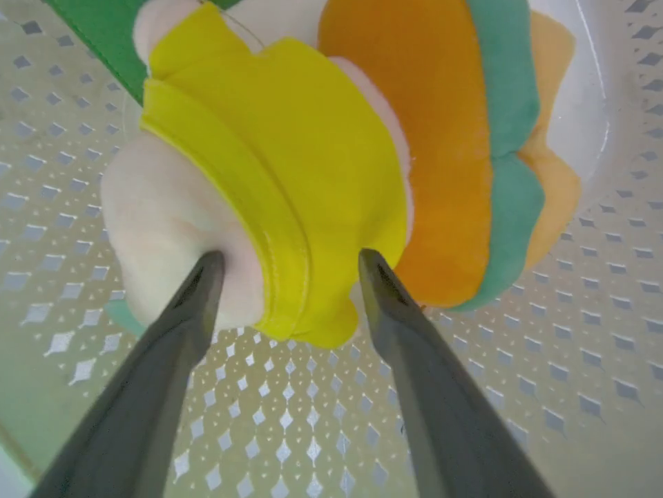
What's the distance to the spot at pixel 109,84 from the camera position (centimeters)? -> 14.5 cm
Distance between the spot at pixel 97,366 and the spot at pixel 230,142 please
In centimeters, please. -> 10.6 cm
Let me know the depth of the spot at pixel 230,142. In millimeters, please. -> 79 mm
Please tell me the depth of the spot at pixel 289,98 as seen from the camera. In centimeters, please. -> 8.5 cm
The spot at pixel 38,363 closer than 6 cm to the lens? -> nope
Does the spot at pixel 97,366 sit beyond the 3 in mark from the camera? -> yep
